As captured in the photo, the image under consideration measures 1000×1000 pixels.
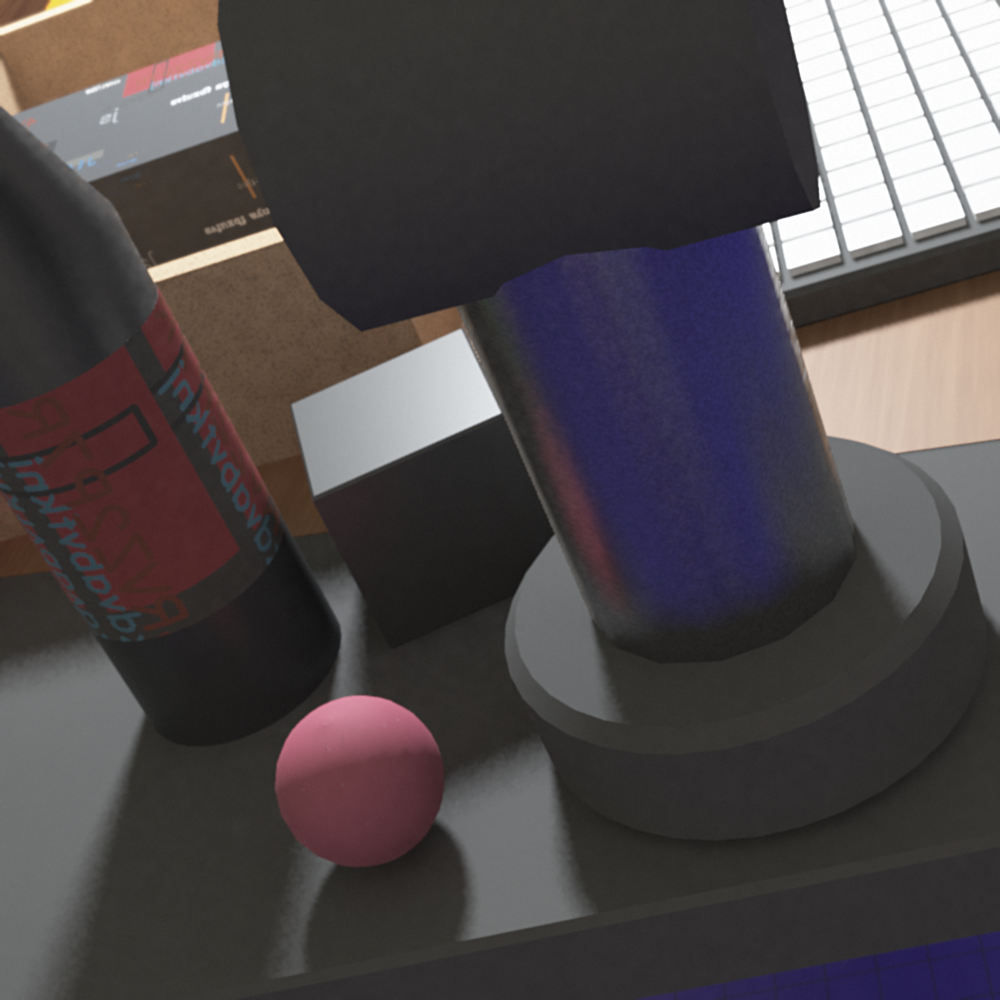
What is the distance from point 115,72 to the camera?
0.882 meters

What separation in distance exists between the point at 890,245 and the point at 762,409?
0.198 m

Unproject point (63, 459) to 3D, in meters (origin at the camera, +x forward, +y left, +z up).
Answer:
(0.407, 0.105, 0.010)

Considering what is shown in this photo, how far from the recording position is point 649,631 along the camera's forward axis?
1.191 feet

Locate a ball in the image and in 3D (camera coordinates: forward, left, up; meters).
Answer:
[360, 781], at (0.378, 0.031, -0.063)

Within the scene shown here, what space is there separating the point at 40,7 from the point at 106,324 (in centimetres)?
133.5

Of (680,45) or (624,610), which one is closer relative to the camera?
(680,45)

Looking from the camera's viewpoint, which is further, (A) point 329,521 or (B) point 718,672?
(A) point 329,521

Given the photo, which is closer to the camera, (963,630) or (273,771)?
(963,630)

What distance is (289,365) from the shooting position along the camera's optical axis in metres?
0.551

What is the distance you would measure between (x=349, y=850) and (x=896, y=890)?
12.0cm

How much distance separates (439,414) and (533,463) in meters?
0.099

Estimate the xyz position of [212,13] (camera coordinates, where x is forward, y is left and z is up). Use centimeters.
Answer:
(86.2, 14.6, 24.8)

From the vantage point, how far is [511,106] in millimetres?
282

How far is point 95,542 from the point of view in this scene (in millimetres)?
421

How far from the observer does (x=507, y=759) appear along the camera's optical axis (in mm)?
415

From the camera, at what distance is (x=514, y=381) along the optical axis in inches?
13.18

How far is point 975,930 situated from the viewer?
360mm
